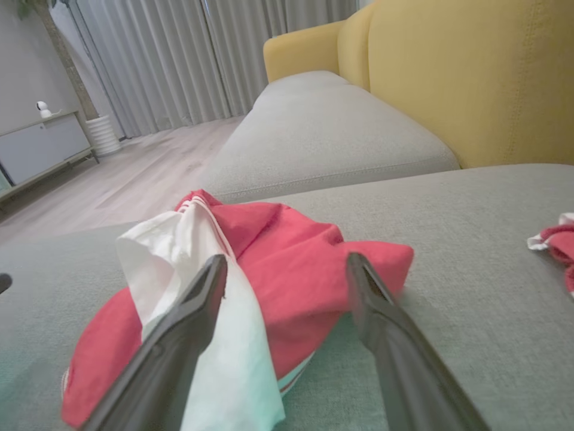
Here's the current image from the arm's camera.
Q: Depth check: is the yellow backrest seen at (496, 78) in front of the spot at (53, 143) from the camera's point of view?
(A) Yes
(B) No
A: (A)
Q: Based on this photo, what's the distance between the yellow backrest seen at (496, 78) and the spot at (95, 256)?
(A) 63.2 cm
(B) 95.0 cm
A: (A)
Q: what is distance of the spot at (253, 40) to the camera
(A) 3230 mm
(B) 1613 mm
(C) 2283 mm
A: (A)
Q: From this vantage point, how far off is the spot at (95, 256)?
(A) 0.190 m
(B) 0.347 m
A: (B)
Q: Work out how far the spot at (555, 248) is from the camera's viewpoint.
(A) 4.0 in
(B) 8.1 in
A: (B)
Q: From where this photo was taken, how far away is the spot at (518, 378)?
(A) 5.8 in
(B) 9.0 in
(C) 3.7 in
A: (A)
